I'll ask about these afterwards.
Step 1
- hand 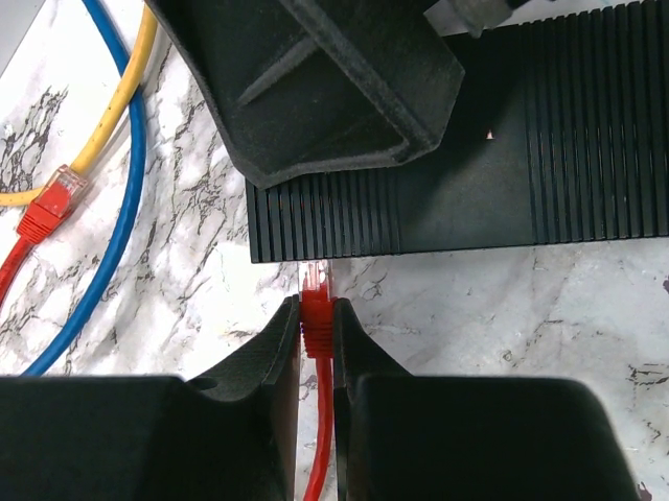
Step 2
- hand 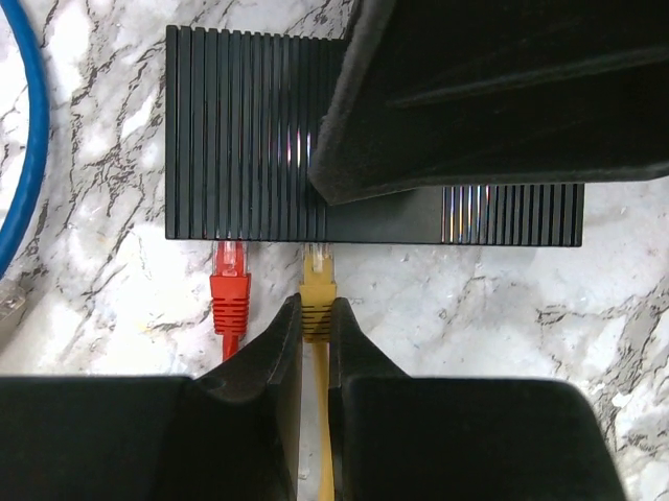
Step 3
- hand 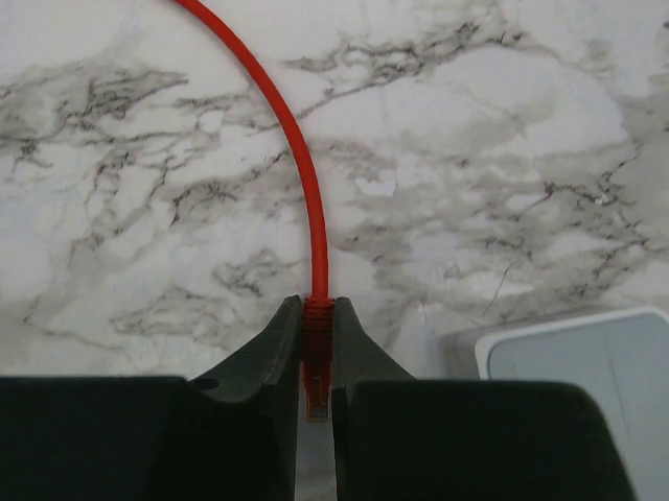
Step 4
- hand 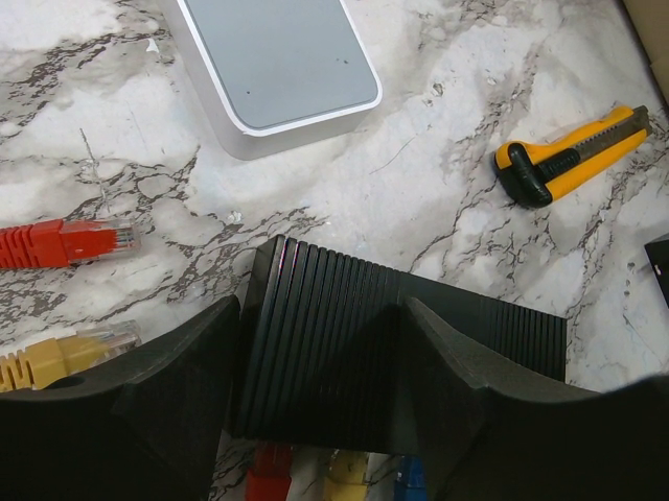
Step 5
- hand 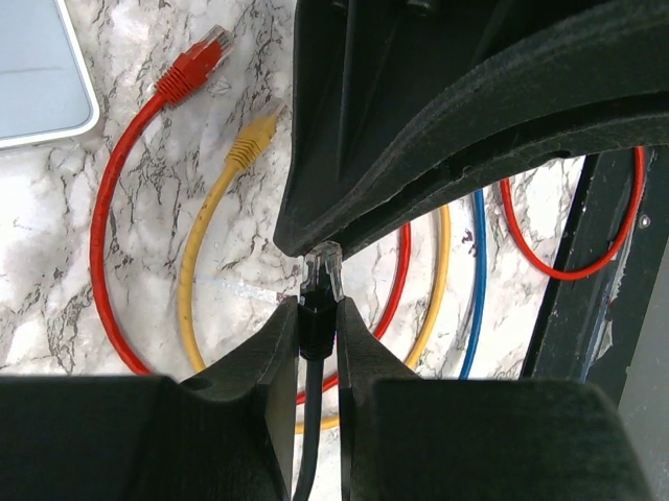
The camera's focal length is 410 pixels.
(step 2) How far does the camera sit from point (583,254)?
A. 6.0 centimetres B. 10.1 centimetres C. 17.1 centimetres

C.

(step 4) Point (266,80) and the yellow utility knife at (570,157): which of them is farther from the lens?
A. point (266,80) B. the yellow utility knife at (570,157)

B.

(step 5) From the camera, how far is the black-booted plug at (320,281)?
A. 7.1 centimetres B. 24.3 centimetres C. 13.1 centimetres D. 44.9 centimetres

C.

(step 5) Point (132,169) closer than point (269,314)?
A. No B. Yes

B.

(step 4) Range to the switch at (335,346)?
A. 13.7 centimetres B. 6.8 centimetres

A.

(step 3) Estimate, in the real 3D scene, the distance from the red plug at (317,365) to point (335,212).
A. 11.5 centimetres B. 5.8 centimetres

B.

